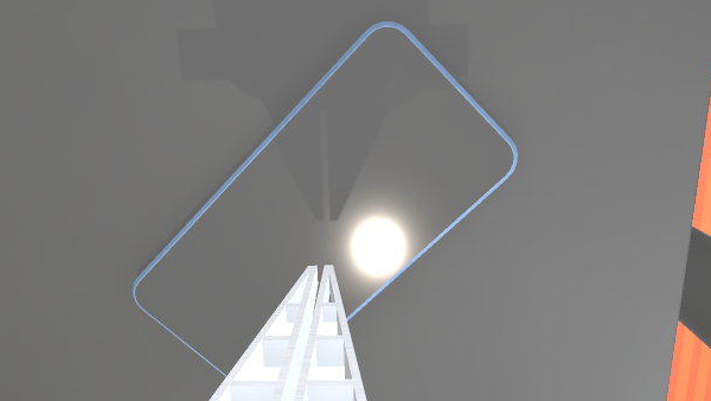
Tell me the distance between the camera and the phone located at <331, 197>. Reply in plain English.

Along the camera's viewing axis, the phone located at <331, 197> is 19.1 centimeters out.

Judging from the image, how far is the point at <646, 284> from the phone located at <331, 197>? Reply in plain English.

The point at <646, 284> and the phone located at <331, 197> are 13.9 centimeters apart.

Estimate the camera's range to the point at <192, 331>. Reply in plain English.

The point at <192, 331> appears at a camera distance of 21.1 centimeters.

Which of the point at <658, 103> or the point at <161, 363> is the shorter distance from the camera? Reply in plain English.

Comparing the point at <658, 103> with the point at <161, 363>, the nearer to the camera is the point at <658, 103>.

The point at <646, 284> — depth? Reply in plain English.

The estimated depth of the point at <646, 284> from the camera is 20.6 centimeters.

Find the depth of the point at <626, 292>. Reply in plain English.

Relative to the camera, the point at <626, 292> sits at a depth of 20.7 centimeters.

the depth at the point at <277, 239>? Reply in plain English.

The point at <277, 239> appears at a camera distance of 19.7 centimeters.

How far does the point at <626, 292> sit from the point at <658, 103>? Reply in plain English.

distance from the point at <658, 103> to the point at <626, 292> is roughly 8.0 centimeters

